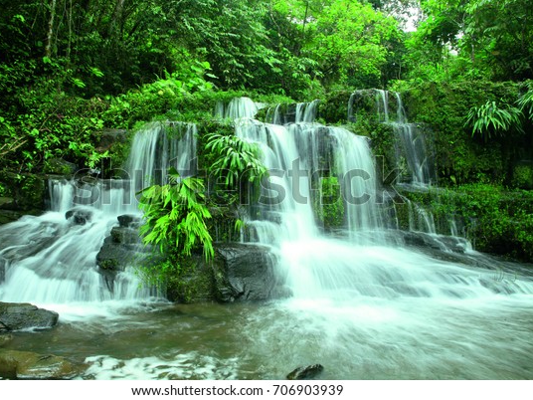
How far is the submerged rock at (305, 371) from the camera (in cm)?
277.5
